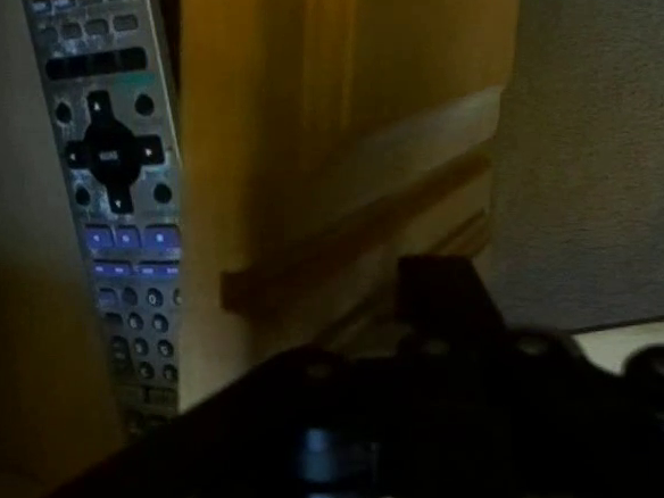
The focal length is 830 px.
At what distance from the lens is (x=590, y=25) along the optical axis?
2.419 feet

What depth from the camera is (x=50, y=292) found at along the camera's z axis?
0.331 m

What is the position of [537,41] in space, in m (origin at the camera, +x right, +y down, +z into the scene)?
(0.187, -0.190, 0.763)

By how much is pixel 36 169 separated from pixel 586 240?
0.599m

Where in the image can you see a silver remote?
(102, 129)

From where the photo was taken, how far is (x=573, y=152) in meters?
0.776

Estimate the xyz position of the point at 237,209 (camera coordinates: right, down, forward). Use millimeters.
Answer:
(-17, -7, 143)

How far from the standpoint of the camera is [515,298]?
847 millimetres

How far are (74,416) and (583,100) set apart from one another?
0.568m

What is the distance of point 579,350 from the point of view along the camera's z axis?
0.132 metres

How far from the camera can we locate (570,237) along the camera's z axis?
31.66 inches

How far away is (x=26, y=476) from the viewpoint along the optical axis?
0.370 m

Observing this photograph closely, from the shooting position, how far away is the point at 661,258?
0.776 m
